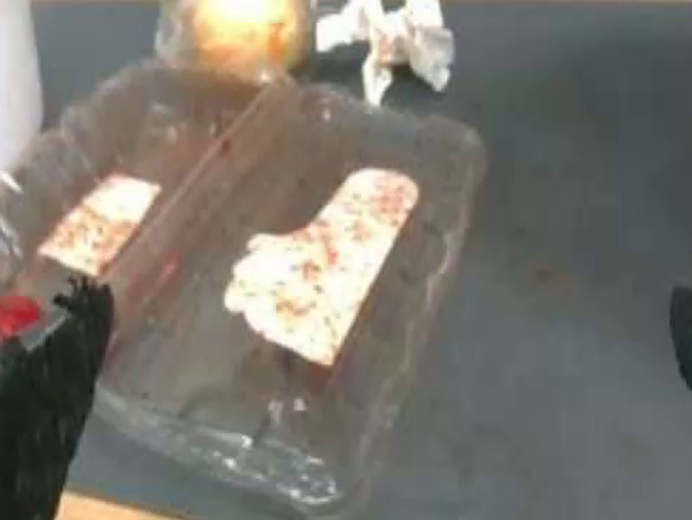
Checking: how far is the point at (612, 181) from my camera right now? 33.4 cm.
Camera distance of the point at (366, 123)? 39.7 cm.
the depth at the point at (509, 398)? 24.7 cm.
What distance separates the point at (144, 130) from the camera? 42.0 cm.
